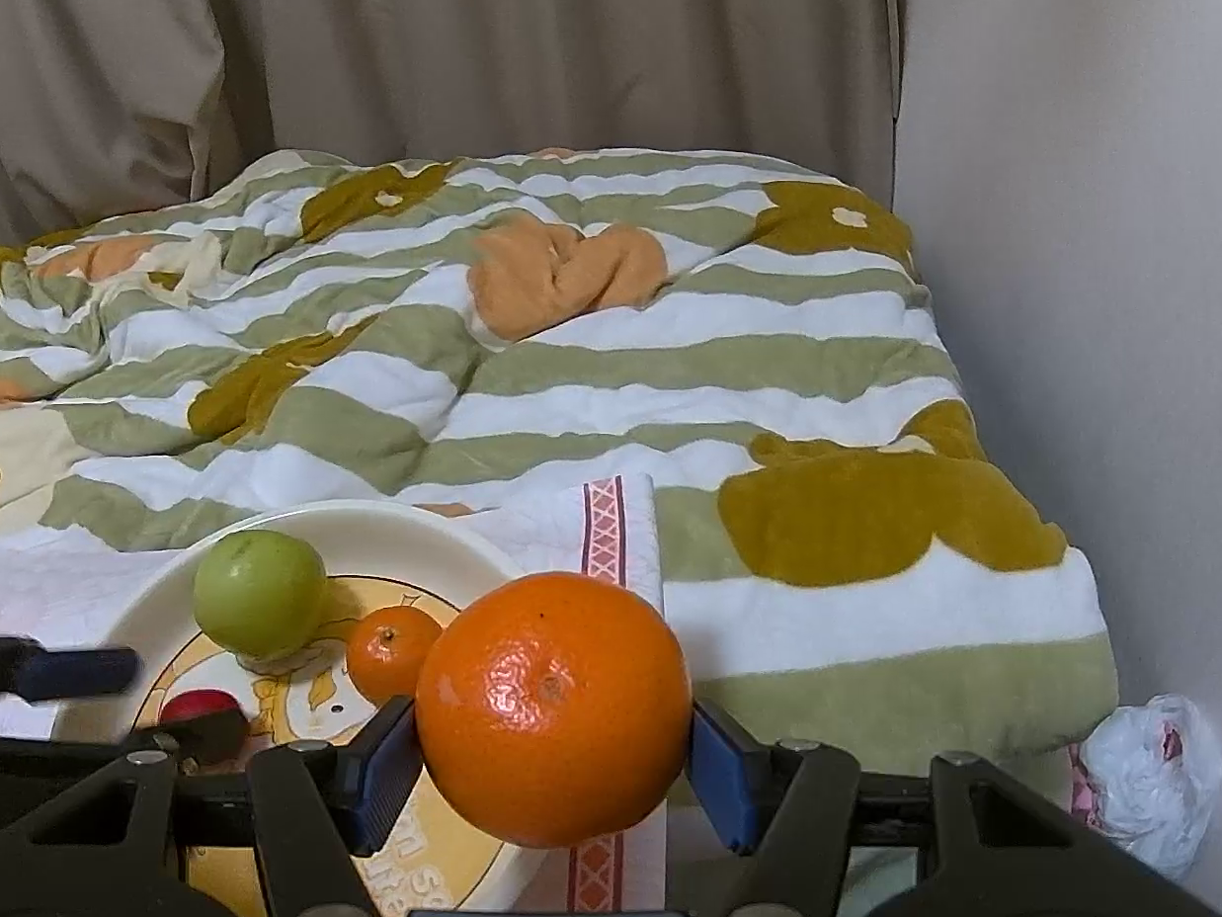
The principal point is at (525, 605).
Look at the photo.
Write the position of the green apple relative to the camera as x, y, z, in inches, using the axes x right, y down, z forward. -4.0, 0.7, 9.9
